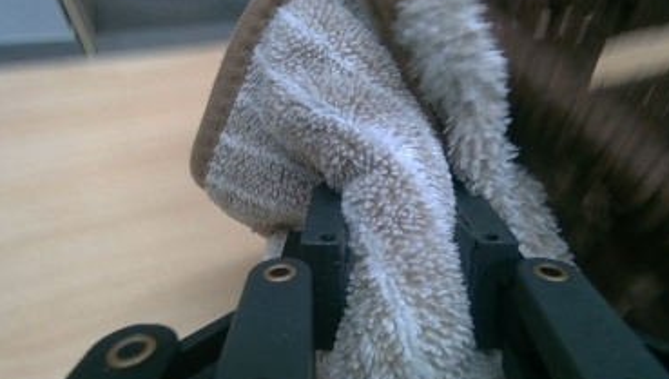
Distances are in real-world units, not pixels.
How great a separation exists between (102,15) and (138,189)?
1.496m

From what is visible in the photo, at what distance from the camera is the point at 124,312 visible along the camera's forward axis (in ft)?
0.520

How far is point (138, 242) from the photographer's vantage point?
0.179m

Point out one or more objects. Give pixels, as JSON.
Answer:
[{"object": "sharp towel", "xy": [367, 153]}]

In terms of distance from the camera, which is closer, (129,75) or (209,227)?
(209,227)

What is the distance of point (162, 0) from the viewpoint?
4.854 ft

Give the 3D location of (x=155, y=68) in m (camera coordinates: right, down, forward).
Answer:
(-0.118, -0.080, 0.263)

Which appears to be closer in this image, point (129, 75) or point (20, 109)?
point (20, 109)

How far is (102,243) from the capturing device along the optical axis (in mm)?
177

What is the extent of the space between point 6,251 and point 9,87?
0.119 metres

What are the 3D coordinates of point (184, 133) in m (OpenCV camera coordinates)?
(-0.085, -0.032, 0.226)

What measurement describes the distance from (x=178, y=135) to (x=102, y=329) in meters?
0.110

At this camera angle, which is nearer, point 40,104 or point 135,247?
point 135,247

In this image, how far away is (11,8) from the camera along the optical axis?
1082 millimetres

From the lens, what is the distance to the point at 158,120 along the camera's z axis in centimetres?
23.1

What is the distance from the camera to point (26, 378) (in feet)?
0.464

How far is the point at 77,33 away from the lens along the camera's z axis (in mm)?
1181

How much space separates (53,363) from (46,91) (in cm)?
16.7
